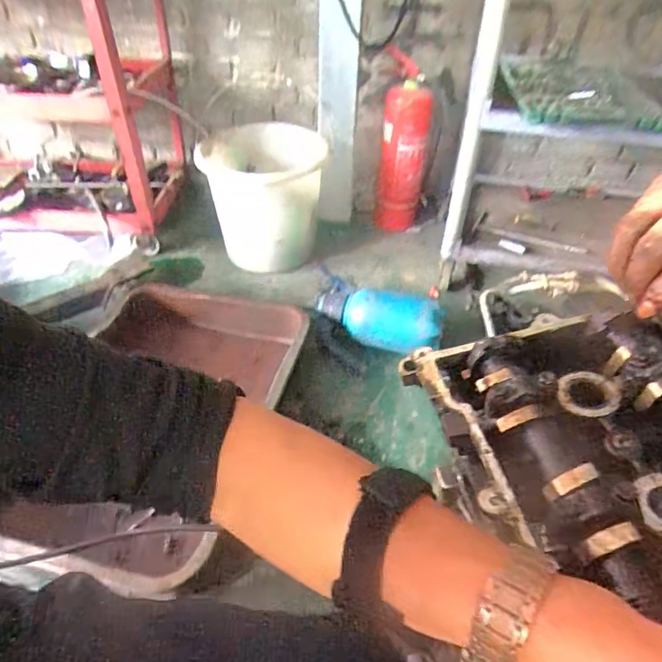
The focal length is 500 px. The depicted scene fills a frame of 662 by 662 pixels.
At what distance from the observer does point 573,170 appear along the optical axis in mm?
1514

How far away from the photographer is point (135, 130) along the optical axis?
4.113ft

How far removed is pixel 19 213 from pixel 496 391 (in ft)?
4.400

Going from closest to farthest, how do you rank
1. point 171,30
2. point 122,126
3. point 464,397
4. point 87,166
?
point 464,397 < point 122,126 < point 171,30 < point 87,166

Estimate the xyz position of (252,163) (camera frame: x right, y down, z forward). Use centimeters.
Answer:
(-21.3, -45.6, 135.4)

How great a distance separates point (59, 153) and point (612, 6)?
1.601 m

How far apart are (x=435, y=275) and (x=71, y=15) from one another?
1.084 meters

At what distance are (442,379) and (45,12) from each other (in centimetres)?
141.5

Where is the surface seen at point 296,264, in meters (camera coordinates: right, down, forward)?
(-0.098, -0.186, 1.398)

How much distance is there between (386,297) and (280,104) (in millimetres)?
774

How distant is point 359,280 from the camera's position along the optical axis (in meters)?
1.408

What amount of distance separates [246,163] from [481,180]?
73.3cm

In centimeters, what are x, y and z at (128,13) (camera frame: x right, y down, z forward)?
(-48.9, -77.0, 120.0)

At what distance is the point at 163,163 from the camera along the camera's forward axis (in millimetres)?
1489

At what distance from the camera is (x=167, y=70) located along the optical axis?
133.5 centimetres

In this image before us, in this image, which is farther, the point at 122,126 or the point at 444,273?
the point at 444,273

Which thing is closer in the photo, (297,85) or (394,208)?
(297,85)

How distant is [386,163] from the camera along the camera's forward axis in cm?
143.4

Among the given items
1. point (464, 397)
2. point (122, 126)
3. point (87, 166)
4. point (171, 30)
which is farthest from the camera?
point (87, 166)

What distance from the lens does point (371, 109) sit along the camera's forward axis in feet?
4.931

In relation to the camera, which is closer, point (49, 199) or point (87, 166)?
point (49, 199)

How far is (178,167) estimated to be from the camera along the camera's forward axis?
4.814ft

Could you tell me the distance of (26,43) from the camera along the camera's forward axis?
1242 millimetres
